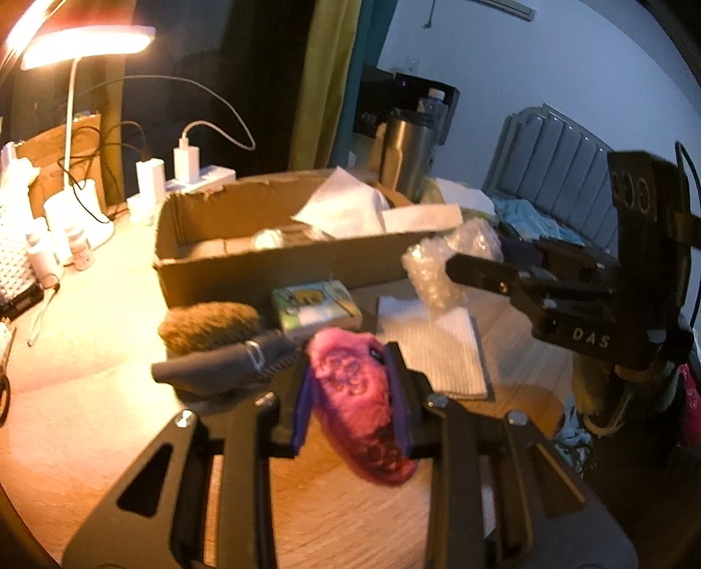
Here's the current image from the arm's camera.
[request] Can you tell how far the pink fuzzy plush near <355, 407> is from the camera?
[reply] 9.4 centimeters.
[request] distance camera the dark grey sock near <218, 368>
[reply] The depth is 13.5 centimeters.
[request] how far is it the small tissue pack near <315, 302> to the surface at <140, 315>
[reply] Around 16.3 centimeters.
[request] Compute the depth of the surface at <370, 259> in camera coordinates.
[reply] I'd estimate 24.6 centimeters.
